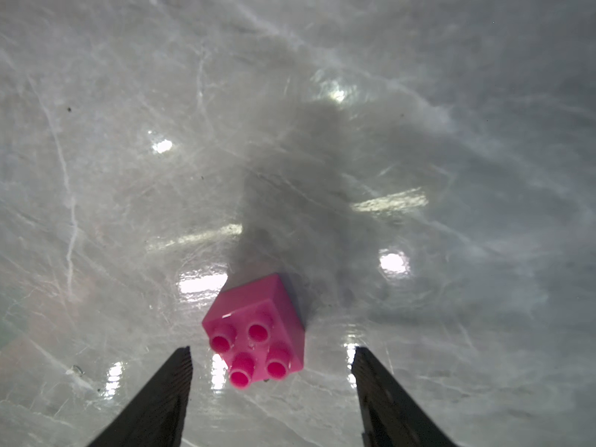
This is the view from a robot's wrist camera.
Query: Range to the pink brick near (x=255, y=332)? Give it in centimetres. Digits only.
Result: 9.2
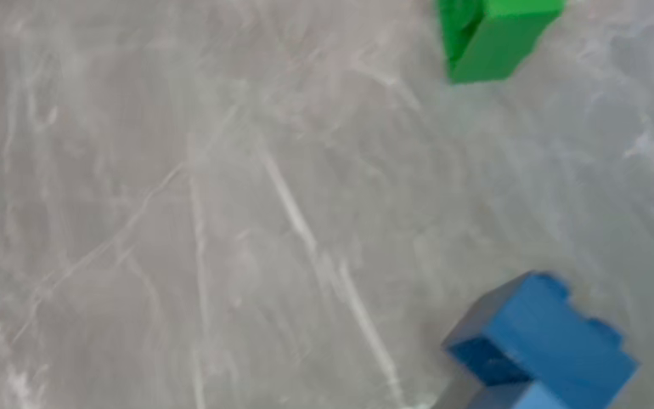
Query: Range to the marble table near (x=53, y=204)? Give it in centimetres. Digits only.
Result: 17.1
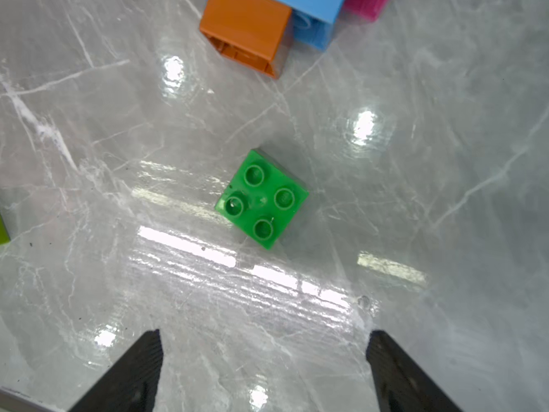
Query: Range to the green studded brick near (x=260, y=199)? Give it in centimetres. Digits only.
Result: 12.5
